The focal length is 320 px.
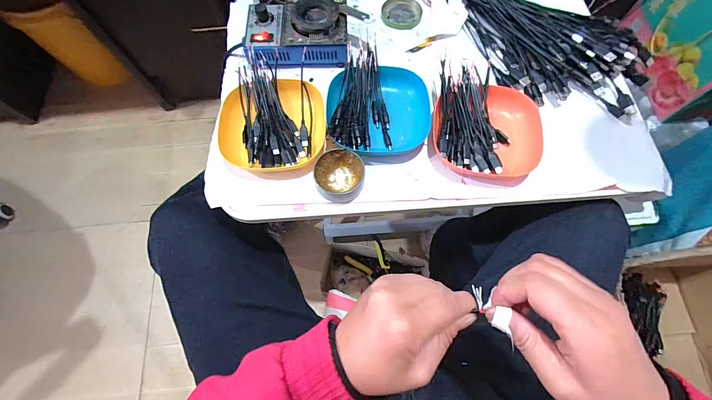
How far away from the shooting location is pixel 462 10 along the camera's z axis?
1.725ft

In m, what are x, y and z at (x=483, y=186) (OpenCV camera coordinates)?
(0.167, -0.018, 0.423)

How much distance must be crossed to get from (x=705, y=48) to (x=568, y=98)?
0.516 m

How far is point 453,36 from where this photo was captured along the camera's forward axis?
517mm

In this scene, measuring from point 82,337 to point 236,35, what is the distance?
0.854 meters

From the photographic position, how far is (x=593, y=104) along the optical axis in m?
0.468

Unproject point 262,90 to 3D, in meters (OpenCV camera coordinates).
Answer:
(-0.129, -0.151, 0.446)

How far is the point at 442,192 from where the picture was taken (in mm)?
418

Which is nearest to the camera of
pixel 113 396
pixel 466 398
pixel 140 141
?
pixel 466 398

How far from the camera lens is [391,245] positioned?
923 millimetres

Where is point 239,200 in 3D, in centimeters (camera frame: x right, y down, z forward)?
(-14.9, 0.0, 41.6)

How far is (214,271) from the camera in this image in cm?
42.3

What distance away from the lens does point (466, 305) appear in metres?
0.236

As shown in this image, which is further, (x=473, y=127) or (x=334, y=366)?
(x=473, y=127)

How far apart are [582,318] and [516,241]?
28.8 centimetres

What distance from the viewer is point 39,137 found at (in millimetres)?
1036

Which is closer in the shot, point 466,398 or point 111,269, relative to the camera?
point 466,398

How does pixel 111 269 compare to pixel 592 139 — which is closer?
pixel 592 139

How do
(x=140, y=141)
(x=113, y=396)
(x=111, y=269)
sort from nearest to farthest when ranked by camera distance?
(x=113, y=396)
(x=111, y=269)
(x=140, y=141)

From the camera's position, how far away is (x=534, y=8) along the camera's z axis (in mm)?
510

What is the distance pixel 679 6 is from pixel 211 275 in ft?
3.610

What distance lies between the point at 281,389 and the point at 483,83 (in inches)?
16.95

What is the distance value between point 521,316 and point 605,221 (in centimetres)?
29.9
